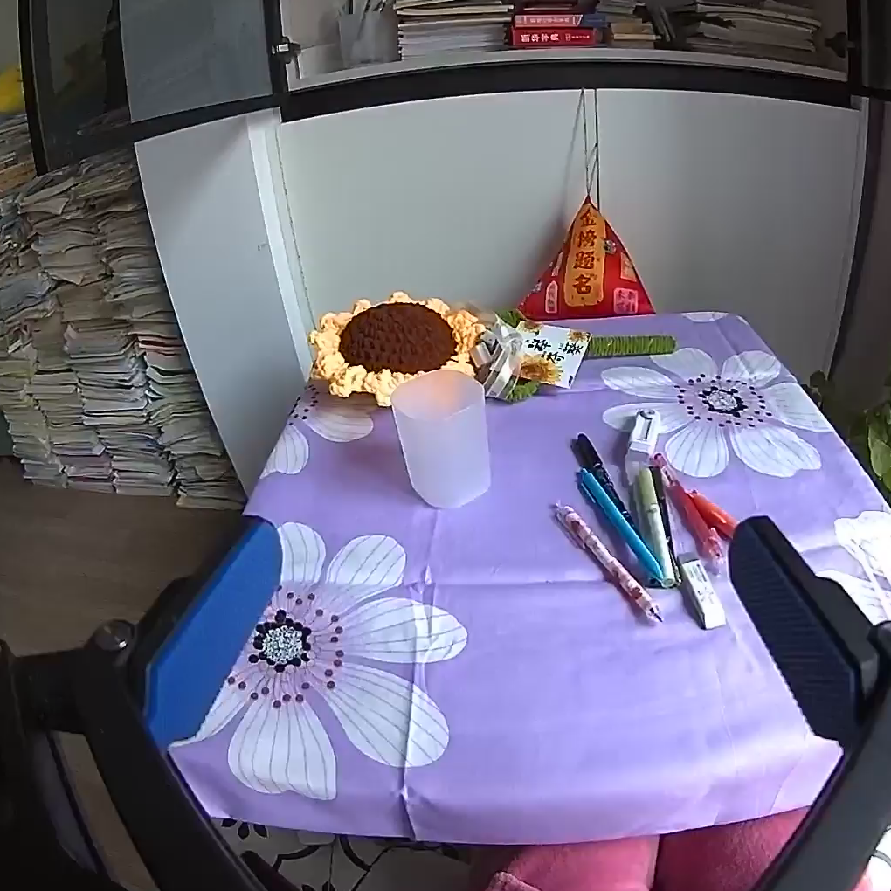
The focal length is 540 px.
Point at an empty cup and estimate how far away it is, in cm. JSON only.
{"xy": [440, 444], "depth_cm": 40.8}
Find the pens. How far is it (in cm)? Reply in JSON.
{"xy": [651, 522], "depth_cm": 39.7}
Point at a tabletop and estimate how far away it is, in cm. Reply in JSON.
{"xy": [509, 740], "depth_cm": 26.3}
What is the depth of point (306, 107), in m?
0.761
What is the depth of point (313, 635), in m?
0.329
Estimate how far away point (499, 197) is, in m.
0.838
